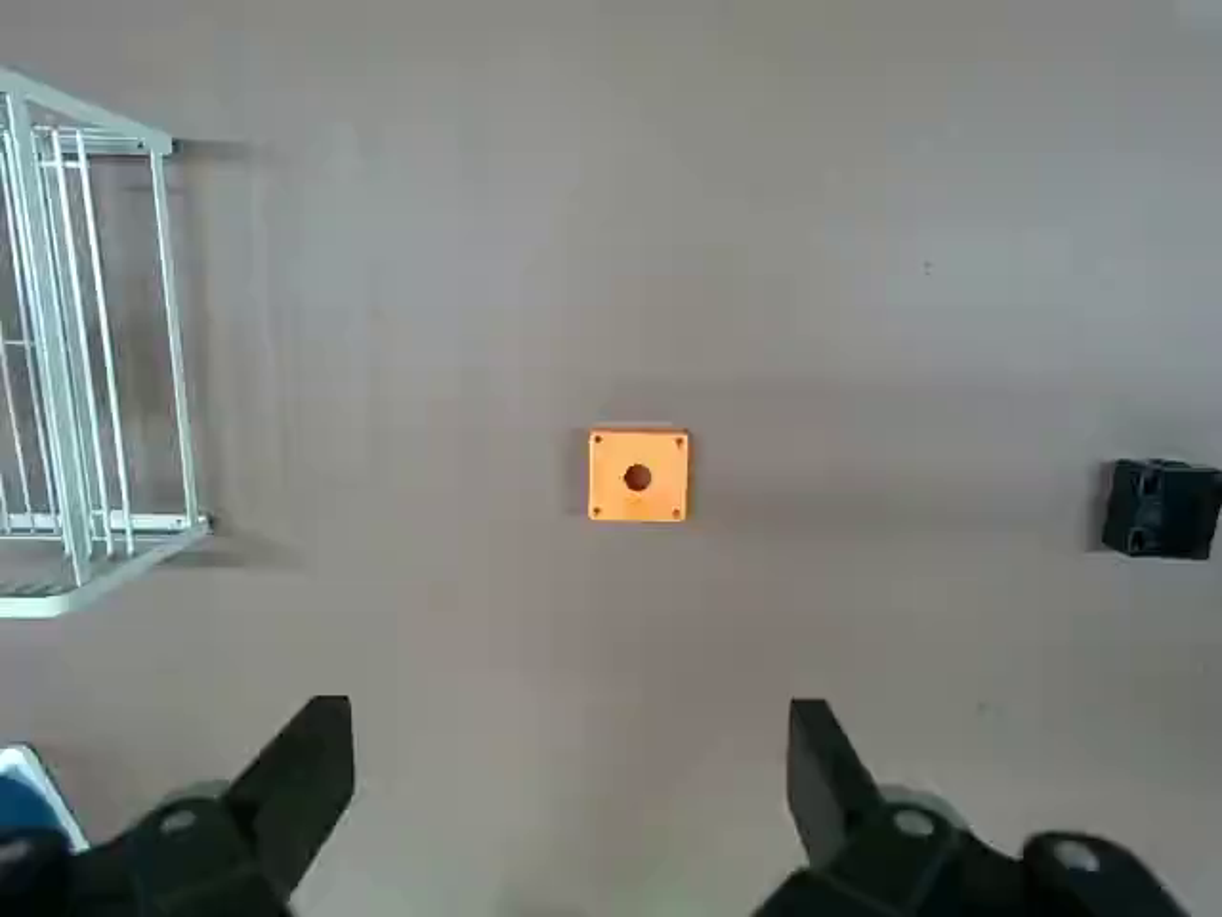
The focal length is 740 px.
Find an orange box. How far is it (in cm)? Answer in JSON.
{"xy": [638, 467], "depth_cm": 59.0}
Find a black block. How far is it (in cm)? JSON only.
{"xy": [1165, 505], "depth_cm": 59.0}
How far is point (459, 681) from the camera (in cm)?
65.6
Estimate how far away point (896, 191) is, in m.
0.576
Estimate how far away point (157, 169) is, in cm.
56.0
